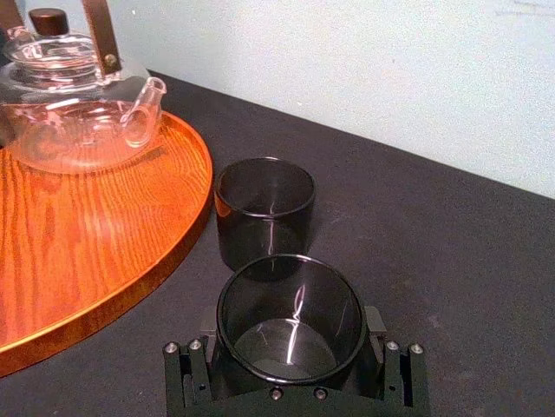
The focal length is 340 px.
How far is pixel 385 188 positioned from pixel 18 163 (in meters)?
0.349

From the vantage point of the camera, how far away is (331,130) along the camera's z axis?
16.06 inches

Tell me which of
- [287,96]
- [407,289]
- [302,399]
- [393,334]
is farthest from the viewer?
[287,96]

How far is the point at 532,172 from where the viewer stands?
1.091ft

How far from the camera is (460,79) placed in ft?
1.060

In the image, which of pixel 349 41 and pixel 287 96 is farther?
pixel 287 96

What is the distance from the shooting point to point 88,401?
17.1 centimetres

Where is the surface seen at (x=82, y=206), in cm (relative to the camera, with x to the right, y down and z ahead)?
(-16.2, -0.6, 28.0)

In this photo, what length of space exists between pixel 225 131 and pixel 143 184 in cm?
12.8

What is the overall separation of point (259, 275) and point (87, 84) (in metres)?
0.221

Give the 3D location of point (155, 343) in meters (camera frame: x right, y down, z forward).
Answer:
(-0.071, 0.075, 0.196)

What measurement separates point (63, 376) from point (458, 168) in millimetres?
385

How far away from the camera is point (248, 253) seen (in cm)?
22.1

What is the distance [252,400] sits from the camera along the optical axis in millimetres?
120

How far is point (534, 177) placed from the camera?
333 mm

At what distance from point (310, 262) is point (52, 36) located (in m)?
0.282

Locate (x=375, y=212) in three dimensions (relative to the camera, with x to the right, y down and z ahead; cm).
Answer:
(8.4, -0.1, 29.6)

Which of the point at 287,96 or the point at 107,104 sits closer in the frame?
the point at 107,104

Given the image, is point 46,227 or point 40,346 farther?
point 46,227

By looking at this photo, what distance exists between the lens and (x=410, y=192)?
321 mm

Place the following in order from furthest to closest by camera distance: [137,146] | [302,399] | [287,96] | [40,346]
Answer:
[287,96]
[137,146]
[40,346]
[302,399]

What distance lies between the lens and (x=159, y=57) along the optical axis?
20.53 inches

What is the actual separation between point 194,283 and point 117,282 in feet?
0.163
